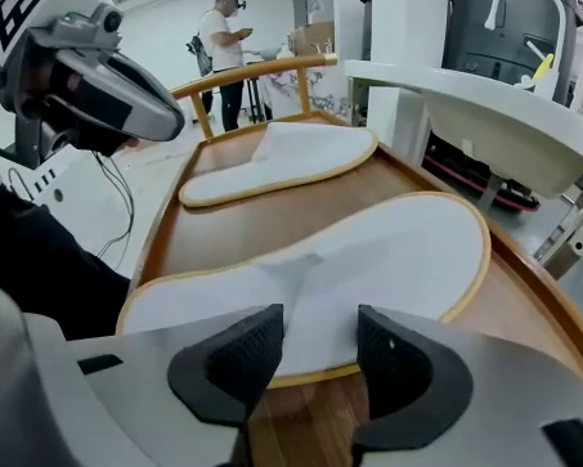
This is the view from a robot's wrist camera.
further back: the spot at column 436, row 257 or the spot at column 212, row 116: the spot at column 212, row 116
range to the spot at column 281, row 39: 100 in
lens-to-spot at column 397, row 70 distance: 11 in
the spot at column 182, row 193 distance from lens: 9 in
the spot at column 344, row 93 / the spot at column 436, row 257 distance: 39 in
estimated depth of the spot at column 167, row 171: 76 in
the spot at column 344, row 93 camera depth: 31 in
